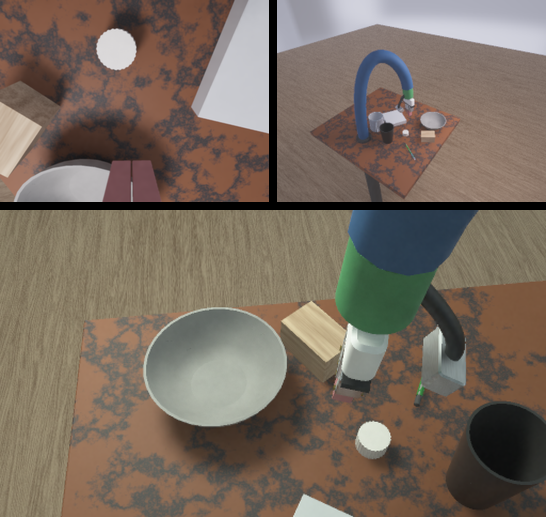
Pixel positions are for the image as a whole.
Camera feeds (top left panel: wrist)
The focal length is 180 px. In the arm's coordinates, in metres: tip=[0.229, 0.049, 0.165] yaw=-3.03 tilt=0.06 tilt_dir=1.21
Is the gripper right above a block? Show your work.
Block: at (21, 123)
Going straight down, the gripper lands at: (134, 90)
Gap right in the image ~ -0.103 m
Gap up in the image ~ -0.017 m
Image right, in the arm's axes = (cos(yaw), sin(yaw)) = (cos(-3.03), sin(-3.03)) = (-0.994, -0.111)
Image up, in the arm's axes = (-sin(yaw), cos(yaw)) = (0.111, -0.994)
Move = gap right * image right + gap up * image up = -0.103 * (-0.994, -0.111) + (-0.017) * (0.111, -0.994) = (0.100, 0.028) m
New position = tip + move = (0.229, 0.049) + (0.100, 0.028) = (0.329, 0.077) m
Distance to move = sqrt(0.100**2 + 0.028**2) = 0.104 m
Lined up (within 0.02 m)? 0.104 >= 0.02, so no
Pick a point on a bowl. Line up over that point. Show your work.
Bowl: at (68, 182)
Going straight down, the gripper lands at: (134, 90)
Gap right in the image ~ -0.092 m
Gap up in the image ~ -0.135 m
Image right, in the arm's axes = (cos(yaw), sin(yaw)) = (cos(-3.03), sin(-3.03)) = (-0.994, -0.111)
Image up, in the arm's axes = (-sin(yaw), cos(yaw)) = (0.111, -0.994)
Move = gap right * image right + gap up * image up = -0.092 * (-0.994, -0.111) + (-0.135) * (0.111, -0.994) = (0.076, 0.144) m
New position = tip + move = (0.229, 0.049) + (0.076, 0.144) = (0.305, 0.193) m
Distance to move = sqrt(0.076**2 + 0.144**2) = 0.163 m
Already lined up (within 0.02 m)? 0.163 >= 0.02, so no
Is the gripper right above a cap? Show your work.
Cap: at (116, 49)
Going straight down, the gripper lands at: (134, 90)
Gap right in the image ~ -0.016 m
Gap up in the image ~ 0.047 m
Image right, in the arm's axes = (cos(yaw), sin(yaw)) = (cos(-3.03), sin(-3.03)) = (-0.994, -0.111)
Image up, in the arm's axes = (-sin(yaw), cos(yaw)) = (0.111, -0.994)
Move = gap right * image right + gap up * image up = -0.016 * (-0.994, -0.111) + 0.047 * (0.111, -0.994) = (0.021, -0.045) m
New position = tip + move = (0.229, 0.049) + (0.021, -0.045) = (0.250, 0.004) m
Distance to move = sqrt(0.021**2 + (-0.045)**2) = 0.050 m
Lined up (within 0.02 m)? 0.050 >= 0.02, so no
